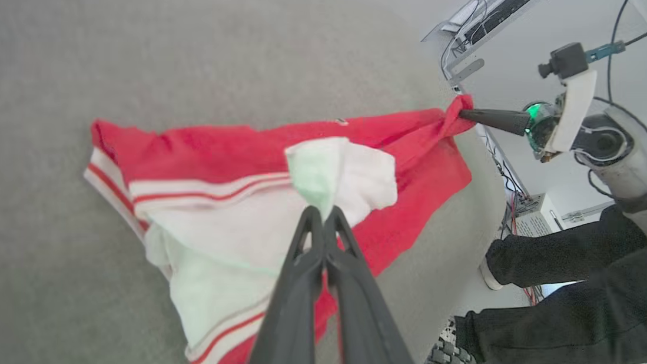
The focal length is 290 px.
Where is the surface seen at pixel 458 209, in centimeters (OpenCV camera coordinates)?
(20.5, 4.1, 43.5)

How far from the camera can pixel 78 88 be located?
0.640 ft

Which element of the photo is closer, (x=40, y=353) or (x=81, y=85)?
(x=40, y=353)

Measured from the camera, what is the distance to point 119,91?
210 millimetres

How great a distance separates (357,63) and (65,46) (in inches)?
13.10

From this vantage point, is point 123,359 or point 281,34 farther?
point 281,34

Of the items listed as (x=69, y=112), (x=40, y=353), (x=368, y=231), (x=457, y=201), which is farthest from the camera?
(x=457, y=201)

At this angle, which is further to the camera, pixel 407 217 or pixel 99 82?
pixel 407 217

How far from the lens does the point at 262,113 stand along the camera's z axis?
280 millimetres

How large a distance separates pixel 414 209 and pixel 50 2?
399 mm

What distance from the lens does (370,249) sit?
0.286 meters

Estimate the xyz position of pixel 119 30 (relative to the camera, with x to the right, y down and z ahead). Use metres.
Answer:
(-0.173, -0.129, 0.234)

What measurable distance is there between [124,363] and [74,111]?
16.1 centimetres

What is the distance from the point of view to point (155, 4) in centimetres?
26.7

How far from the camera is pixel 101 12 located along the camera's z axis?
232 millimetres

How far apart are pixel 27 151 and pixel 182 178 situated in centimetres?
8.8

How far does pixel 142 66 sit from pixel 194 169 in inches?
4.26

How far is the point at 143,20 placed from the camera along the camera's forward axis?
0.251 metres

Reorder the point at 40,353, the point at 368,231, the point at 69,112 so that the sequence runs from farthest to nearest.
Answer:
the point at 368,231
the point at 69,112
the point at 40,353

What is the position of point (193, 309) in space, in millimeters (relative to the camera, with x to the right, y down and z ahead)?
(-75, 74, 170)

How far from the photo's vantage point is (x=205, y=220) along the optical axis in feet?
0.632

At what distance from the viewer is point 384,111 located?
40.8 centimetres

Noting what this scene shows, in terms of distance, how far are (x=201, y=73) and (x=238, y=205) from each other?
137 mm
